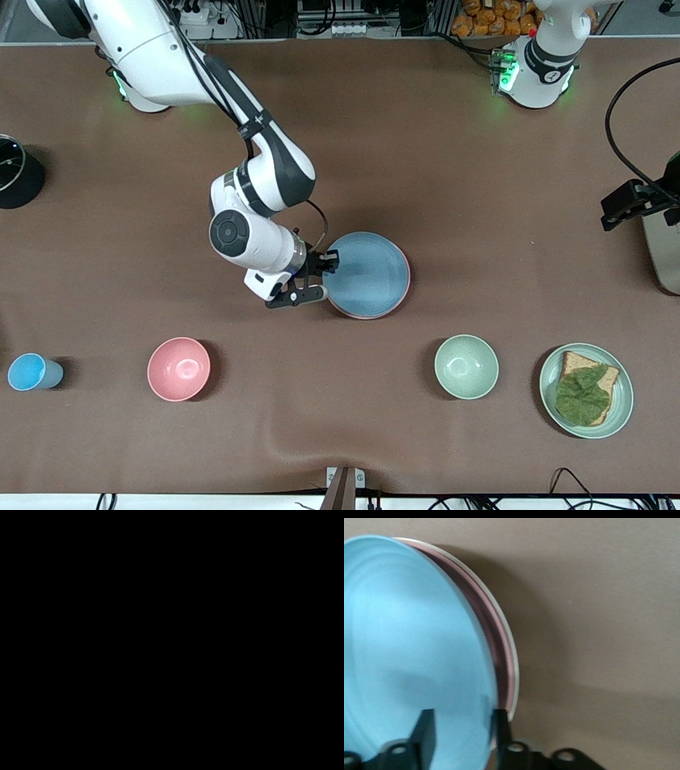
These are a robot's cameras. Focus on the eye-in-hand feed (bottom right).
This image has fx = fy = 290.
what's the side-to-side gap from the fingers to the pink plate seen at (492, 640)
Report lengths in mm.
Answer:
right by 17 mm
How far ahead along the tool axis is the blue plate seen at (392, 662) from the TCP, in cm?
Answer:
approximately 5.9 cm
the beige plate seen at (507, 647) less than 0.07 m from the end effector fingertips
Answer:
yes
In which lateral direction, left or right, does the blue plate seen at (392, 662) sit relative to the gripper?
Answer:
left
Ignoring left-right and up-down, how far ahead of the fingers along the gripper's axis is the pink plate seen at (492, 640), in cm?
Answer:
approximately 2.7 cm
